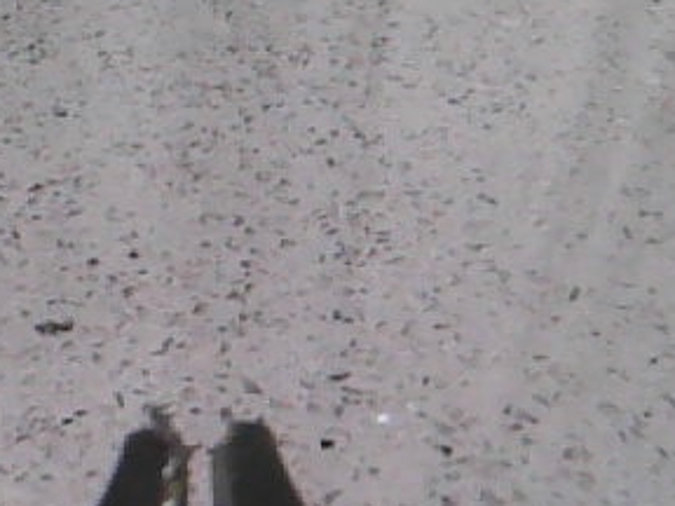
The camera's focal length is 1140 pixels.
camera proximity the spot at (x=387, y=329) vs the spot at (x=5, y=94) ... The spot at (x=387, y=329)
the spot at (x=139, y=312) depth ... 190 mm
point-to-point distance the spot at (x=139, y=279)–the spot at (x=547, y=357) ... 68 mm
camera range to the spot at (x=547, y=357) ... 191 mm
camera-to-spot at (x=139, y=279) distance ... 196 mm
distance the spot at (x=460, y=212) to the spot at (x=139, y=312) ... 65 mm
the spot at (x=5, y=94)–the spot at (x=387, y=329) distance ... 102 mm
